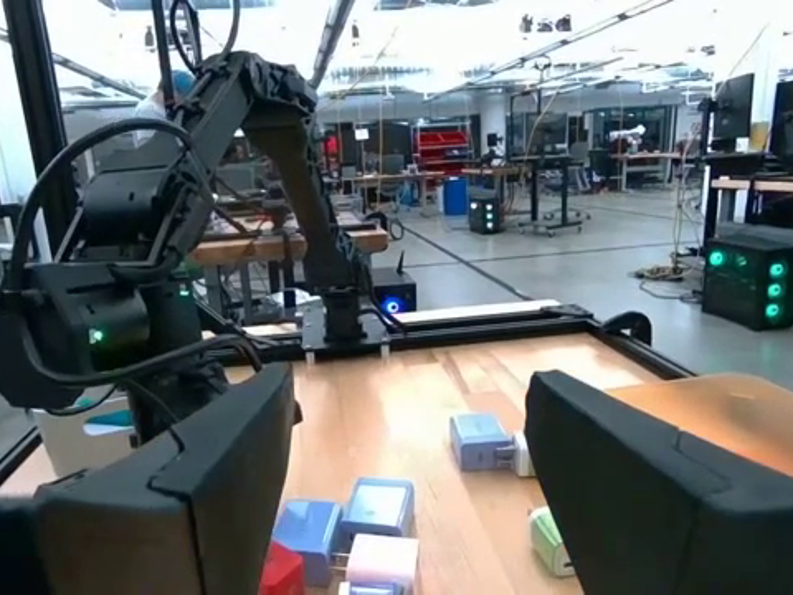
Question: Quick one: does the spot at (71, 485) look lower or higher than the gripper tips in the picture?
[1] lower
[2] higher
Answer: [1]

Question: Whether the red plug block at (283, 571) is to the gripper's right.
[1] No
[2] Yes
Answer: [1]

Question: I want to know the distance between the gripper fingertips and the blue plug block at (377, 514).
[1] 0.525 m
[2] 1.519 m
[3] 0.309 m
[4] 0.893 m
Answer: [3]

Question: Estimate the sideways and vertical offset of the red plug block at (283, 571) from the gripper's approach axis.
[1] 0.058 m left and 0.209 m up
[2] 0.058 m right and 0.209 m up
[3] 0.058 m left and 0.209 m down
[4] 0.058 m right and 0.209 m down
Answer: [3]

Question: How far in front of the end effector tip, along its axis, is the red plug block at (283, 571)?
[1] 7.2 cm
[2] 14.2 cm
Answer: [2]

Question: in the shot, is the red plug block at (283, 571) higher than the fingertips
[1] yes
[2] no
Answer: [2]

